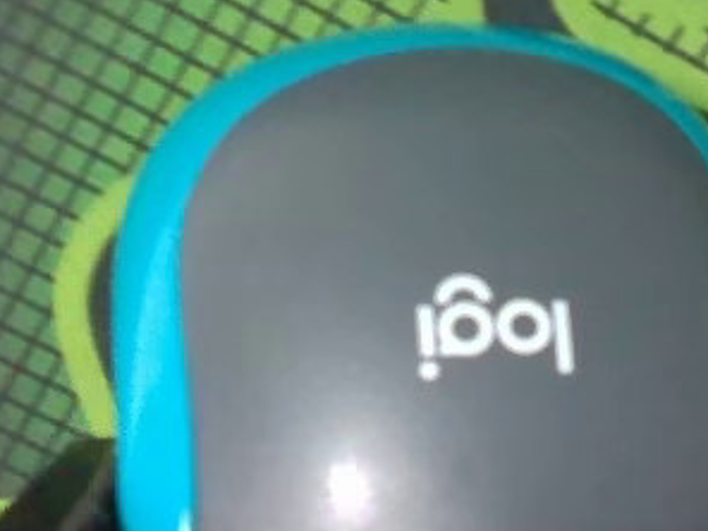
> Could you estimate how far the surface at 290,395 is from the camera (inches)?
It's roughly 4.1 in from the lens.
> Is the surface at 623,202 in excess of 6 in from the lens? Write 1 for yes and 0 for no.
0
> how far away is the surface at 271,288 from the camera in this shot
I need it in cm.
Roughly 10.9 cm from the viewpoint.
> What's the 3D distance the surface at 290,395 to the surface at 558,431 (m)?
Roughly 0.019 m.
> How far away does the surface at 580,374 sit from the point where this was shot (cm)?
Estimated at 10.6 cm.
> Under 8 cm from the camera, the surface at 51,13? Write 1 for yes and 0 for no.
0
